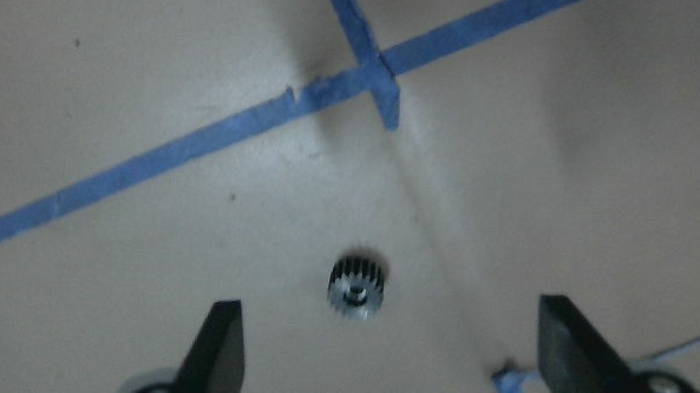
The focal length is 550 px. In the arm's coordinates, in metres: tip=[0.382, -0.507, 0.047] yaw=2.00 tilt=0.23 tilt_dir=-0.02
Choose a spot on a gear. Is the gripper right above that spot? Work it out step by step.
Gear: at (357, 281)
Spot straight below the gripper: (392, 234)
Offset right in the picture ≈ -0.013 m
Offset up in the picture ≈ -0.017 m
Picture right, in the arm's axes = (cos(yaw), sin(yaw)) = (cos(2.00), sin(2.00)) = (-0.416, 0.909)
Picture up, in the arm's axes = (-sin(yaw), cos(yaw)) = (-0.909, -0.416)
Move = offset right × picture right + offset up × picture up = -0.013 × (-0.416, 0.909) + (-0.017) × (-0.909, -0.416) = (0.021, -0.005) m
New position = tip + move = (0.382, -0.507) + (0.021, -0.005) = (0.403, -0.512) m
Length of the move = √(0.021² + (-0.005)²) = 0.022 m
Lined up (within 0.02 m)? 0.022 ≥ 0.02, so no
